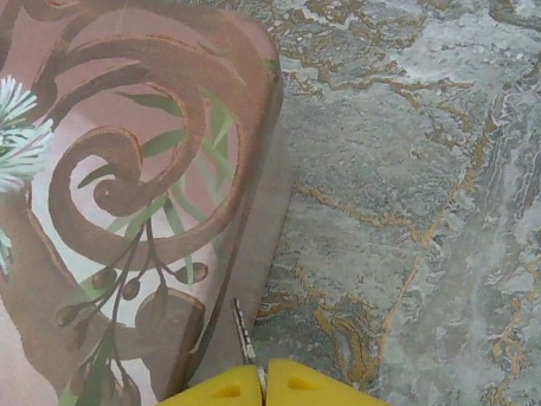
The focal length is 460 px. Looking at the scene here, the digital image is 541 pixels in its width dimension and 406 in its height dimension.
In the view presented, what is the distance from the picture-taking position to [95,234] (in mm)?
94

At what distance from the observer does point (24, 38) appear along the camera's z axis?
10.9 cm

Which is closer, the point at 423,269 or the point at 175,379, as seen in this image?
the point at 175,379

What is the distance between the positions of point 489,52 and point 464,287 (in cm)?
9.4

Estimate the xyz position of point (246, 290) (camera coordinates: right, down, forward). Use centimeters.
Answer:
(-0.7, 2.6, 13.5)

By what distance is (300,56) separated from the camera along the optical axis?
195mm

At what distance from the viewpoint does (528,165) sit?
6.78 inches

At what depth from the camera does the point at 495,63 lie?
185 millimetres

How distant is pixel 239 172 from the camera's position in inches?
3.83

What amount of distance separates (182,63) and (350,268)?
0.10 metres

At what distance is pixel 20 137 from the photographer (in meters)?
0.10

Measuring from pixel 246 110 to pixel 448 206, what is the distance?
0.10 metres

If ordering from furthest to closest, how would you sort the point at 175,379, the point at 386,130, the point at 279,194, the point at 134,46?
the point at 386,130
the point at 279,194
the point at 134,46
the point at 175,379

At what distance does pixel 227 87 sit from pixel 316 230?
8.5cm

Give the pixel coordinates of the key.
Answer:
[245,335]

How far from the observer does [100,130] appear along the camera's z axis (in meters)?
0.10

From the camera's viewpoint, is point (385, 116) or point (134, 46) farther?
point (385, 116)

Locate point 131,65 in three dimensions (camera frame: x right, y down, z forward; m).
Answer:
(-0.032, -0.031, 0.105)
